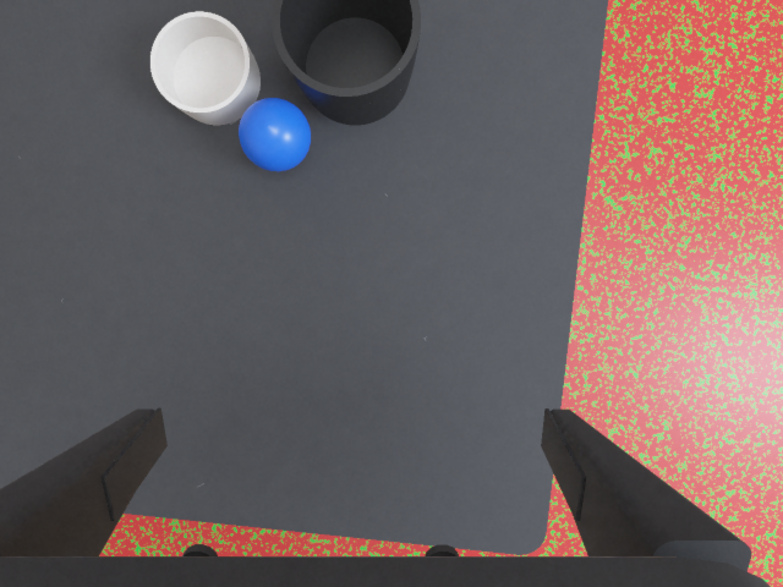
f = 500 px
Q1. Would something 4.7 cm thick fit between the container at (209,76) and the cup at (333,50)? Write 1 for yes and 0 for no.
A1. 0

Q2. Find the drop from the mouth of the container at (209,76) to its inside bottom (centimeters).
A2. 2.2 cm

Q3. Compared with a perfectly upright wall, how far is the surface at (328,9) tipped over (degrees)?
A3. 4°

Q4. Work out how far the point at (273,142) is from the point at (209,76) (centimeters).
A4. 7.4 cm

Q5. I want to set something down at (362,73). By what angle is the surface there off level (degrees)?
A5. 0°

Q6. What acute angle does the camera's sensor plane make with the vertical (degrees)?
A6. 88°

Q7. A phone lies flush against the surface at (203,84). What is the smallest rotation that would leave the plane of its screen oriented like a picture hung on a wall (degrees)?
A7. 90°

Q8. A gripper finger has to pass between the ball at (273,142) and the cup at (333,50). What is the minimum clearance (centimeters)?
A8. 0.8 cm

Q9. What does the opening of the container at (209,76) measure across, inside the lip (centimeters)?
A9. 5.0 cm

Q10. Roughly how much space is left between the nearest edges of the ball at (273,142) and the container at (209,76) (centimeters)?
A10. 0.8 cm

